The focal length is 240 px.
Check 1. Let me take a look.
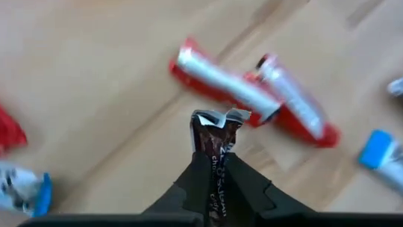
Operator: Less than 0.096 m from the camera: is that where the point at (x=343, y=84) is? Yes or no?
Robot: No.
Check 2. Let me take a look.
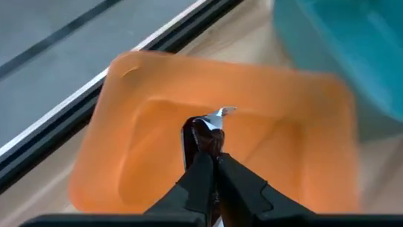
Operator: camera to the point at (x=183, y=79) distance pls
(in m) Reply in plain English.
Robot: Roughly 0.214 m.
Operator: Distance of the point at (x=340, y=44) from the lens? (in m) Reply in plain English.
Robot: Around 0.276 m.
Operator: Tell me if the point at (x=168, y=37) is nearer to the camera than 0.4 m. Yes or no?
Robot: Yes.
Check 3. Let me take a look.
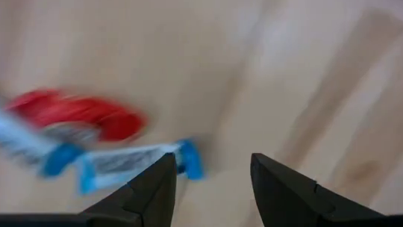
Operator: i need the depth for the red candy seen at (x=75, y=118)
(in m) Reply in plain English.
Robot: 0.155 m.
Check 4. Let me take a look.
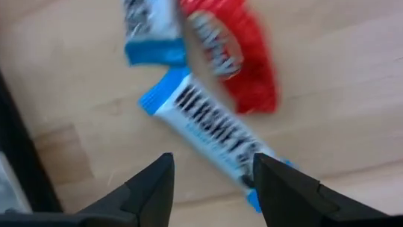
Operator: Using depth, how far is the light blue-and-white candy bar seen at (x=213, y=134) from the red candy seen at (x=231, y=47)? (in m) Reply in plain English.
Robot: Just about 0.046 m.
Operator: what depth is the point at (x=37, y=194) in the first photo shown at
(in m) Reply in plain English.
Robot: I'd say 0.149 m.
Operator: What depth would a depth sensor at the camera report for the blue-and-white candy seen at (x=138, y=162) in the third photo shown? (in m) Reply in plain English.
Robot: Somewhere near 0.170 m.
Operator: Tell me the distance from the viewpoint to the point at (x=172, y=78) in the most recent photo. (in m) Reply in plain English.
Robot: Estimated at 0.132 m.
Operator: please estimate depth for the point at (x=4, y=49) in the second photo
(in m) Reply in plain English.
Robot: The depth is 1.359 m.
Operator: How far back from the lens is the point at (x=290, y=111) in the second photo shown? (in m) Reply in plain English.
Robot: About 0.236 m from the camera.
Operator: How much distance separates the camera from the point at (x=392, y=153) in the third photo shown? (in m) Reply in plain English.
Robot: That's 0.183 m.
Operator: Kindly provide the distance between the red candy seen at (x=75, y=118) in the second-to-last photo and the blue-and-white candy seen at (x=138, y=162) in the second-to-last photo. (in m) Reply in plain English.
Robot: I get 0.052 m.
